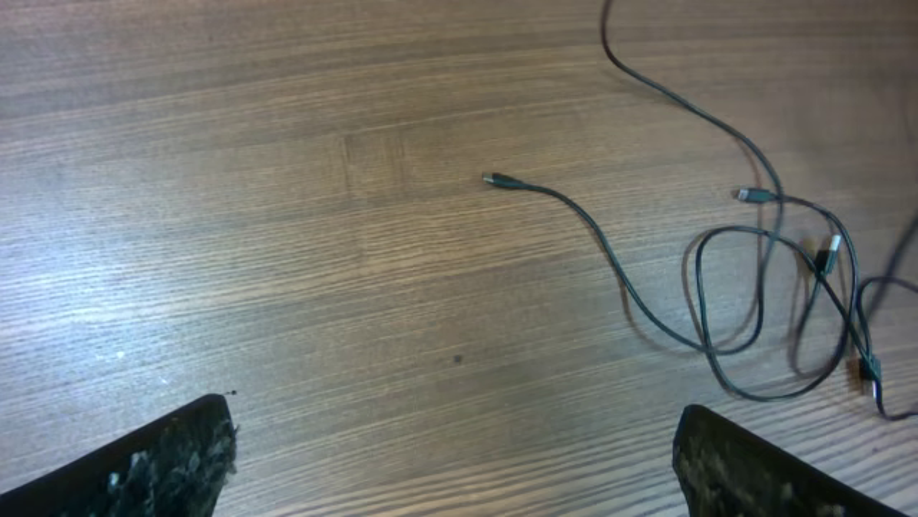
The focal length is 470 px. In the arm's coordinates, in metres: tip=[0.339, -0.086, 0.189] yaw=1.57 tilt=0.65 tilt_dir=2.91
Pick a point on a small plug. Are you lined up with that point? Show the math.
Small plug: at (750, 194)
Where the gripper would land if lowered vertically: (401, 366)
Offset right in the picture ≈ 0.267 m
Offset up in the picture ≈ 0.129 m
Picture right, in the arm's axes = (cos(yaw), sin(yaw)) = (cos(1.57), sin(1.57)) = (0.001, 1.000)
Picture up, in the arm's axes = (-sin(yaw), cos(yaw)) = (-1.000, 0.001)
Move = offset right · picture right + offset up · picture up = 0.267 · (0.001, 1.000) + 0.129 · (-1.000, 0.001) = (-0.129, 0.267) m
Target = tip + move = (0.339, -0.086) + (-0.129, 0.267) = (0.210, 0.181) m
Distance to move = √((-0.129)² + 0.267²) = 0.297 m
Lined up (within 0.02 m)? 0.297 ≥ 0.02, so no
